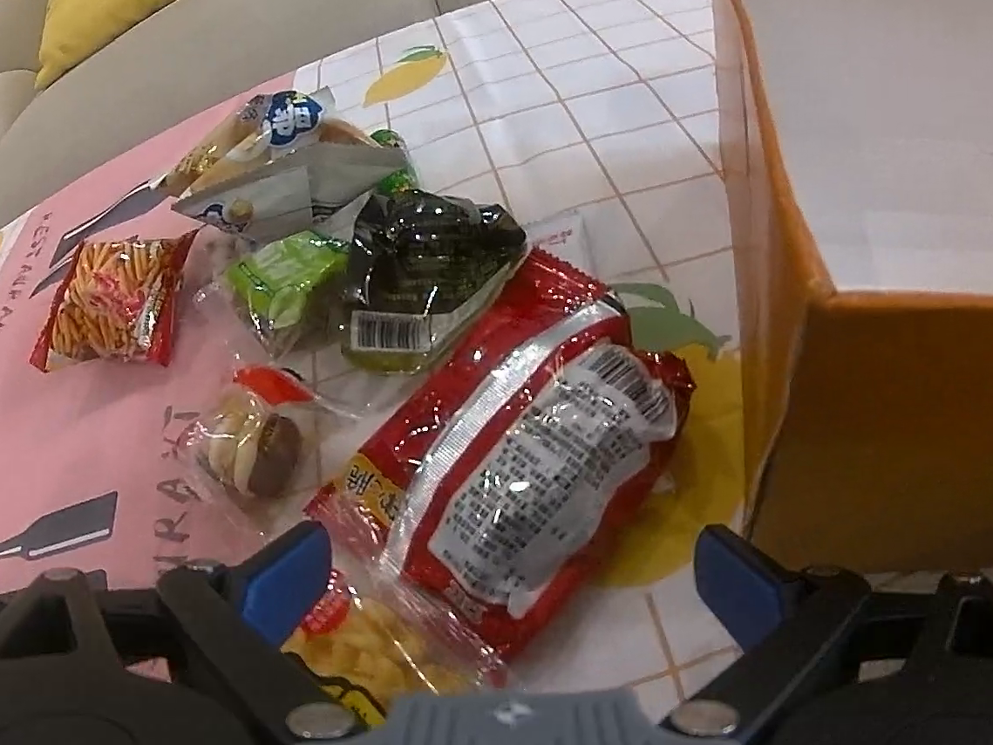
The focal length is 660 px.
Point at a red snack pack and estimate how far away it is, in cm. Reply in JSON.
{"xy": [493, 491], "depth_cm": 17.6}
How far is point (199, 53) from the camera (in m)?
0.562
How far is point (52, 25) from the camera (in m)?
0.715
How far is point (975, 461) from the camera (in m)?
0.108
